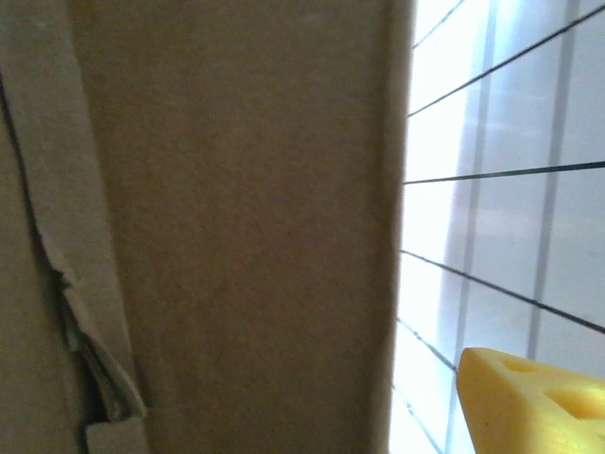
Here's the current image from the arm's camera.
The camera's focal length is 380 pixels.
Q: Which object, pixel (435, 289) or pixel (596, 219), has more distance to the camera?
A: pixel (435, 289)
Q: Distance from pixel (462, 315) to pixel (449, 143) in mm? Leave out the unit.
A: 193
Q: How far back from the lens is pixel (449, 143) in mm? Leave out the unit.
A: 427
Q: Along the viewing direction, how far away is pixel (480, 24) in mm? Leave out the unit.
A: 376
Q: Please identify which of pixel (462, 315) and pixel (447, 72) is nearest the camera.
A: pixel (462, 315)
